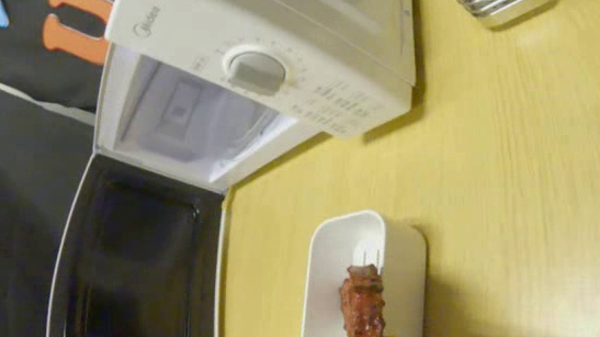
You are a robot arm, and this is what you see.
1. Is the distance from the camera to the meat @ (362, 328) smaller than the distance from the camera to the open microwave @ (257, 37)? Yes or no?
yes
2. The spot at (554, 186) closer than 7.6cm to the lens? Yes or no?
no
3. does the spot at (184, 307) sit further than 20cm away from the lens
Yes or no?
yes
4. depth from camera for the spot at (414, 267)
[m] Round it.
0.20m
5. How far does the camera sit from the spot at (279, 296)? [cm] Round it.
36cm
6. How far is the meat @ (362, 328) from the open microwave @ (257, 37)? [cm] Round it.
20cm
